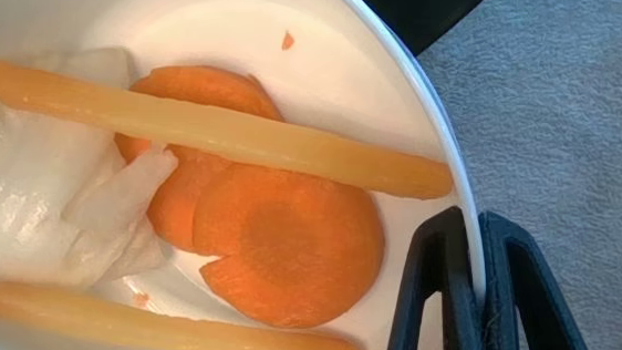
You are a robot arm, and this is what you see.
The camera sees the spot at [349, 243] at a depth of 14.8 cm.
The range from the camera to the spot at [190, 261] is 16.3 cm.
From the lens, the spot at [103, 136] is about 15.3 cm away.
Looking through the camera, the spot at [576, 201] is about 74.6 cm away.
